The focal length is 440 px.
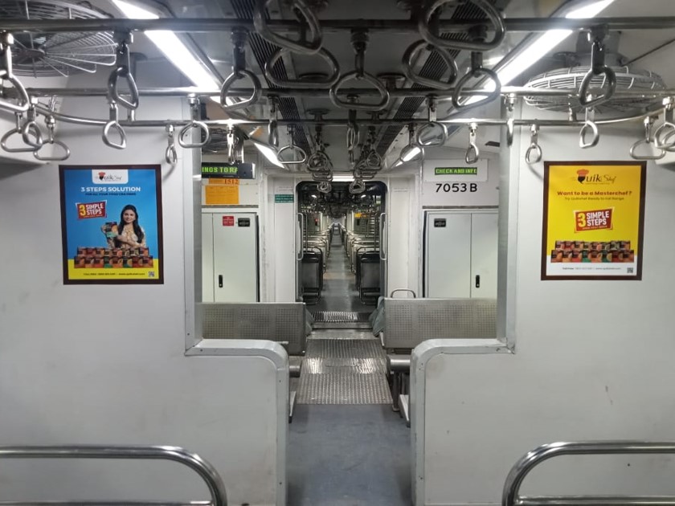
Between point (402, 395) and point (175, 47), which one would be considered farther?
point (402, 395)

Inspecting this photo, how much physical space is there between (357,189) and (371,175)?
288 millimetres

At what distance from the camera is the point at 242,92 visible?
92.1 inches

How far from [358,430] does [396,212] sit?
14.0 feet

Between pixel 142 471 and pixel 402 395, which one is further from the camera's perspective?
pixel 402 395

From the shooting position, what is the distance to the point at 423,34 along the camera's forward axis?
1311mm

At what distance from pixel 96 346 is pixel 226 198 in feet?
13.7

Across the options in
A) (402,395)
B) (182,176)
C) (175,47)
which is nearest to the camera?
(175,47)

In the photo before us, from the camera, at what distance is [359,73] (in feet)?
5.30

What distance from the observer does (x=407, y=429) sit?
15.0 ft

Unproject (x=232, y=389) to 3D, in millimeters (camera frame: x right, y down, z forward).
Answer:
(-717, 931, 3016)

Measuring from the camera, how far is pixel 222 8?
1.81 m

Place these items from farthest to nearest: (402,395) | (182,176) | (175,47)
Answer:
1. (402,395)
2. (182,176)
3. (175,47)

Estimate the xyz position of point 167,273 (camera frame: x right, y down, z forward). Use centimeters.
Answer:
(-116, 14, 300)

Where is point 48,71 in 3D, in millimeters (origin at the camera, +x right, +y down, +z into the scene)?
(-1511, -952, 2308)

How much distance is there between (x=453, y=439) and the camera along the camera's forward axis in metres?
3.09

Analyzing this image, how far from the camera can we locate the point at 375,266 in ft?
36.5

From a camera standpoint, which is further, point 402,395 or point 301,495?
point 402,395

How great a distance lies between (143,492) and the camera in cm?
307

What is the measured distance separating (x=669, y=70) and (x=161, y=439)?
421 centimetres

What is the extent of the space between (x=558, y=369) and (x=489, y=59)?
6.96 ft

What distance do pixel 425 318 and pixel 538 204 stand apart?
2.63 meters

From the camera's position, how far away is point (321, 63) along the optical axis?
266 cm
